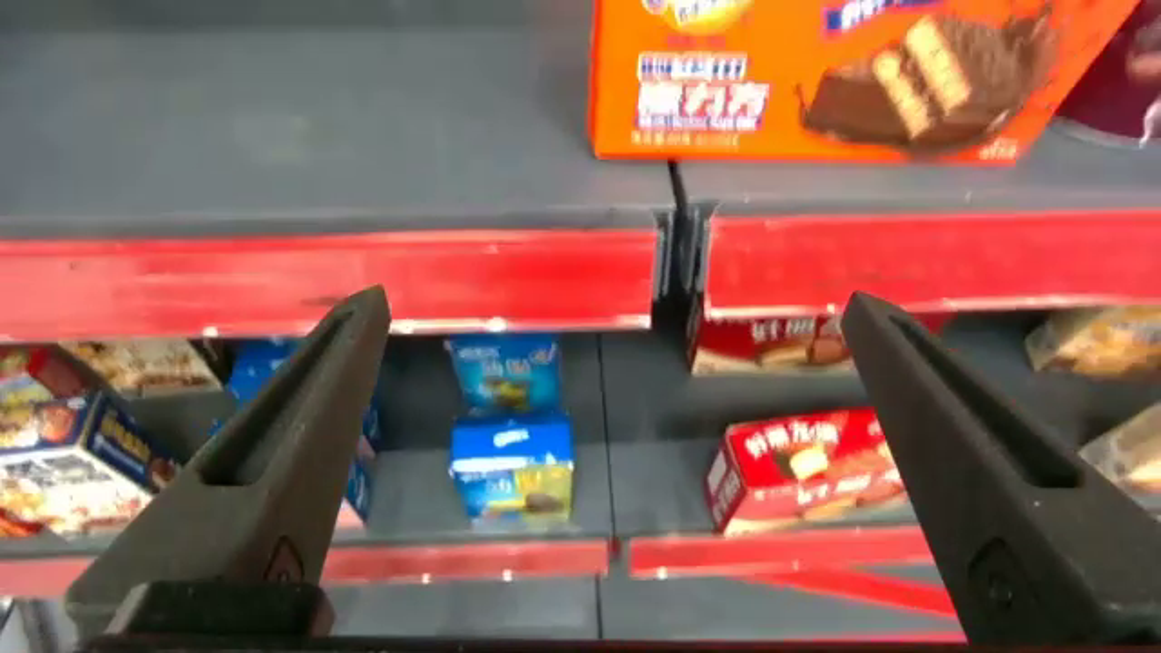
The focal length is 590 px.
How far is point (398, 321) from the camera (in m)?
0.236
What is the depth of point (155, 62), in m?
0.293
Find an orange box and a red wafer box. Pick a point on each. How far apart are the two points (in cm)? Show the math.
Orange box: pixel (848, 80), depth ≈ 21.0 cm
Red wafer box: pixel (804, 468), depth ≈ 47.7 cm
Gap in the image plane ≈ 22.1 cm
Depth gap = 47.7 - 21.0 = 26.7 cm
Distance = sqrt(gap in the image plane^2 + depth gap^2) = sqrt(22.1^2 + 26.7^2) = 34.7 cm
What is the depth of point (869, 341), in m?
0.114
